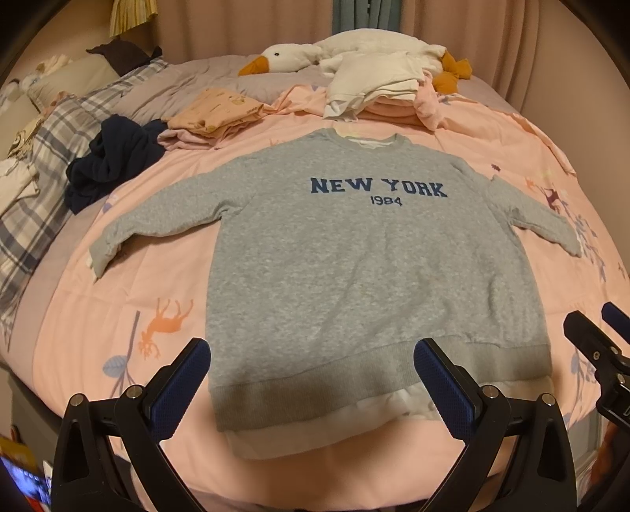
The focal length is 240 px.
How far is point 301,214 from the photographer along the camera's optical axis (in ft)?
0.996

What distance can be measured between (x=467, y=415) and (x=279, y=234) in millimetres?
262

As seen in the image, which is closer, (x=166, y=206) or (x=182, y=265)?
(x=182, y=265)

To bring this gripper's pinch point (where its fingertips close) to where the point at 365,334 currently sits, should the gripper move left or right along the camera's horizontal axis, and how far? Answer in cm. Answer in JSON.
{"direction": "right", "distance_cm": 4.6}

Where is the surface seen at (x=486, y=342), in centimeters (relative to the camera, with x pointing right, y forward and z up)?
(17.4, 19.3, -7.3)

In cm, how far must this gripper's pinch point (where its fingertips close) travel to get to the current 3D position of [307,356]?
8.2

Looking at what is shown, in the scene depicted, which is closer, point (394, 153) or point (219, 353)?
point (219, 353)

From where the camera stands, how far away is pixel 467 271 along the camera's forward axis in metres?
0.250

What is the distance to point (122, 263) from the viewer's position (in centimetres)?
27.4

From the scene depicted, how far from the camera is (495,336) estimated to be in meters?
0.198

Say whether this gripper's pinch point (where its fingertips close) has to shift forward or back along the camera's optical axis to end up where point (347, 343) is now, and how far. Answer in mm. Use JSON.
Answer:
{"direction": "forward", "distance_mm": 73}

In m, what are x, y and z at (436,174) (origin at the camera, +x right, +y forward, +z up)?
(0.215, 0.366, 0.169)

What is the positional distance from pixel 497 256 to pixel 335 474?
1.046 feet

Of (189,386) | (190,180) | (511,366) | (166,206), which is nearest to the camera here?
(189,386)

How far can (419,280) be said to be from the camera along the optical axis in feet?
0.793

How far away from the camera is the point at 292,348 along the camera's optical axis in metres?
0.209

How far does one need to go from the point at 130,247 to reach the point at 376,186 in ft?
1.264

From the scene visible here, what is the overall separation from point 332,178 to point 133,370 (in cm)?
36.9

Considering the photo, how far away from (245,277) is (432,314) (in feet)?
0.637

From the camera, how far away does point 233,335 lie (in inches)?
8.40

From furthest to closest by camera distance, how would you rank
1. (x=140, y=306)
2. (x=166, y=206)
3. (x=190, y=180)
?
1. (x=190, y=180)
2. (x=166, y=206)
3. (x=140, y=306)

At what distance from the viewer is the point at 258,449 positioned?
15.2 centimetres

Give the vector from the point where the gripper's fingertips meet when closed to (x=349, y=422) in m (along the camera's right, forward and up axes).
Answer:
(0.029, 0.035, -0.086)

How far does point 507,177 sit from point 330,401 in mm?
563

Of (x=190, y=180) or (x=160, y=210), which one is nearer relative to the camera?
(x=160, y=210)

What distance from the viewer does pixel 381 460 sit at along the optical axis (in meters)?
0.152

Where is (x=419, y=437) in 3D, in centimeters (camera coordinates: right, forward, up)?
(9.2, 16.0, -14.5)
